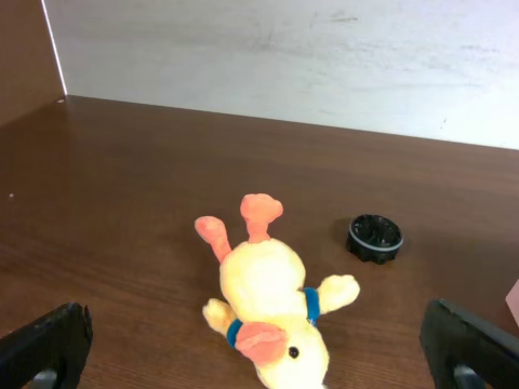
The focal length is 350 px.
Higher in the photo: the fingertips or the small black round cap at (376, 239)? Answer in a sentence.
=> The small black round cap at (376, 239) is higher in the photo.
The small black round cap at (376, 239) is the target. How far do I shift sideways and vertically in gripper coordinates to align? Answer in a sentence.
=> It's 11.8 centimetres right and 12.2 centimetres down in the gripper's frame.
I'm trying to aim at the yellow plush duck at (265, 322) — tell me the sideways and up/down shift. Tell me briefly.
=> 0.5 centimetres right and 10.2 centimetres down, roughly.
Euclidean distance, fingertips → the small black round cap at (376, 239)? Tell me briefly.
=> My estimate: 28.3 centimetres.
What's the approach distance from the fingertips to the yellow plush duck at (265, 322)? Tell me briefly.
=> I'd say 9.7 centimetres.
